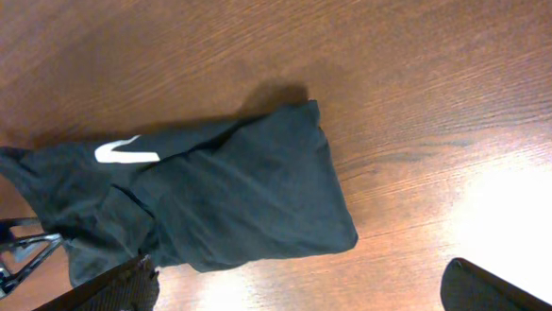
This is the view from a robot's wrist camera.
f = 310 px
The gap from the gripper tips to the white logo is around 14.0in.
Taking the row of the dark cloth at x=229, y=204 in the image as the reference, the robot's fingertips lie below it.
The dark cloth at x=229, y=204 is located 10.3in from the end effector's fingertips.
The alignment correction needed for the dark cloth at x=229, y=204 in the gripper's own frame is 3.1in to the left and 4.6in down.
